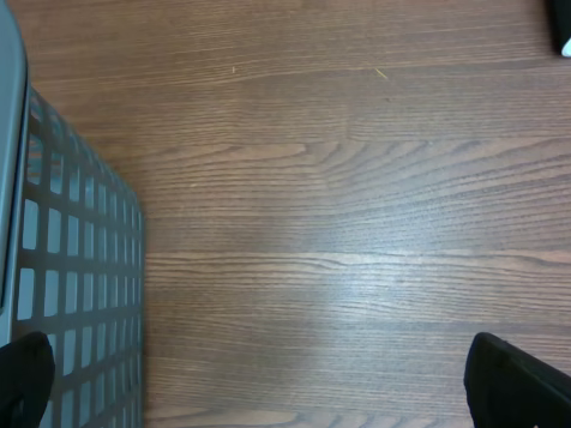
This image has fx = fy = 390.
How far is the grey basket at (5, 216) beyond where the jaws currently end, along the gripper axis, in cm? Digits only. 7.0
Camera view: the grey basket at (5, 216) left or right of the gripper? left
